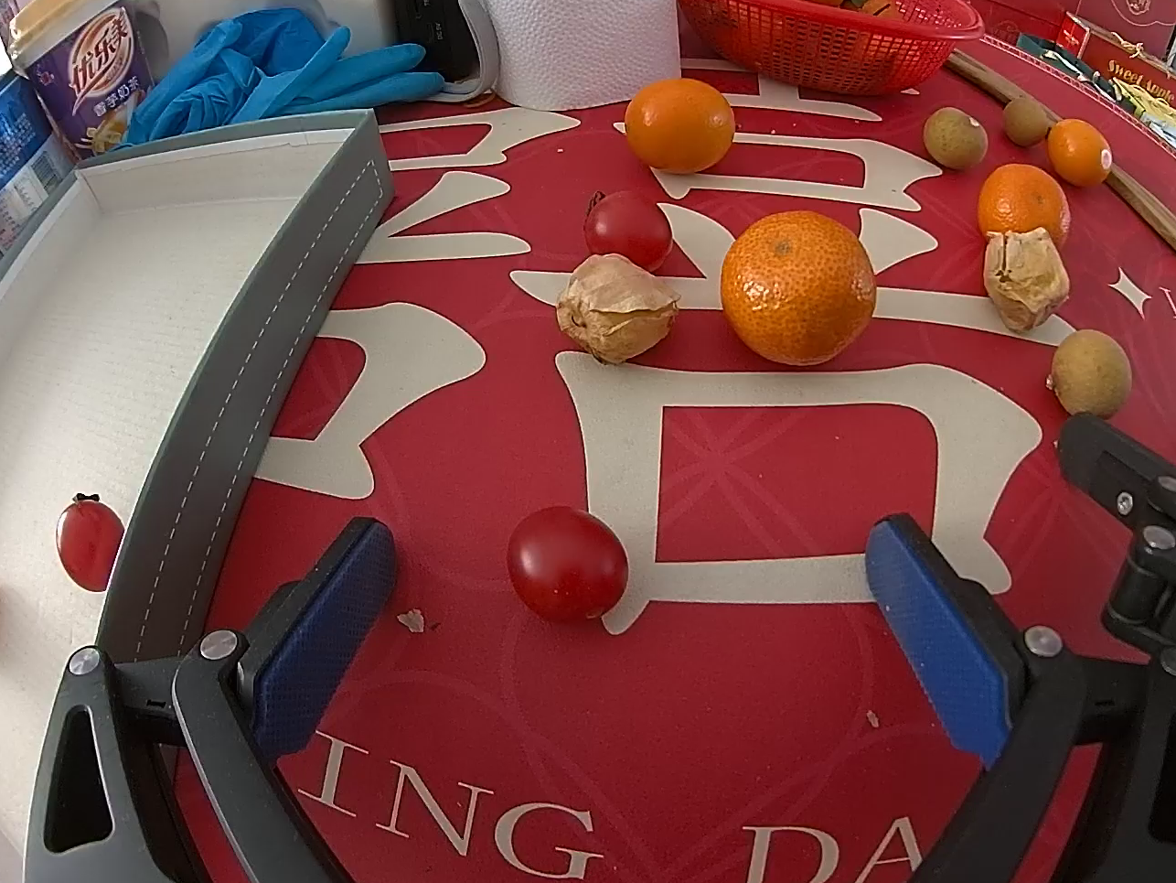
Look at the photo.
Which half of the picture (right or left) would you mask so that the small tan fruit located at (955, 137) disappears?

Right

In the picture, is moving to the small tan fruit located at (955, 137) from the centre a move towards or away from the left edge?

Away from

